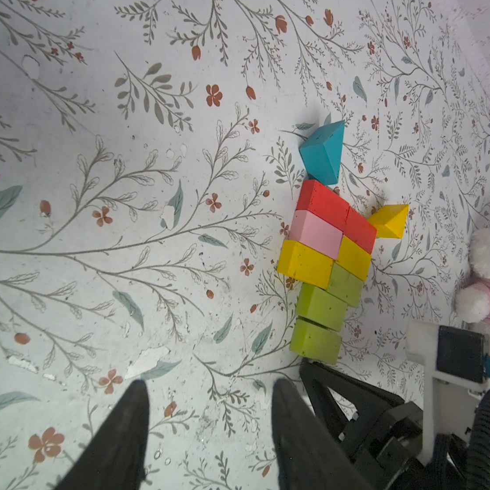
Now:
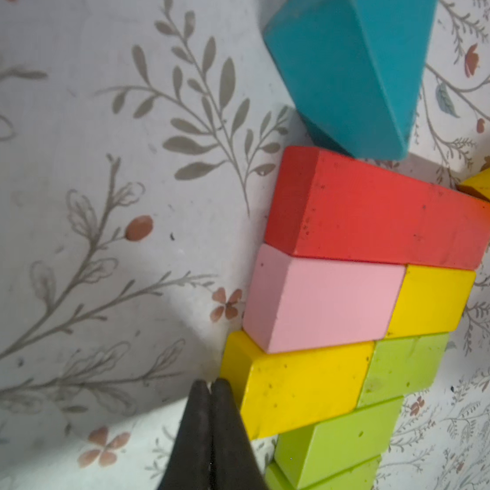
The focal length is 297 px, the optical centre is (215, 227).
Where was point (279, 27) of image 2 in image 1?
[302, 147]
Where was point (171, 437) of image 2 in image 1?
[263, 278]
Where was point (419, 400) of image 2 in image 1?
[358, 327]
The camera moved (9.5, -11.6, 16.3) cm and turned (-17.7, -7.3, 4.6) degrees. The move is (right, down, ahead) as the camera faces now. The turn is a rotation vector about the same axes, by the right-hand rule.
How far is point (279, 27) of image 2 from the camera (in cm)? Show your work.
In image 1: (302, 147)
Lens distortion: small, but non-square pixels can throw off triangulation
Depth by eye ~ 7.3 cm
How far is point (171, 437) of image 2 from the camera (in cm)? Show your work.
In image 1: (263, 278)
Lens distortion: small, but non-square pixels can throw off triangulation
Depth by eye ~ 10.5 cm
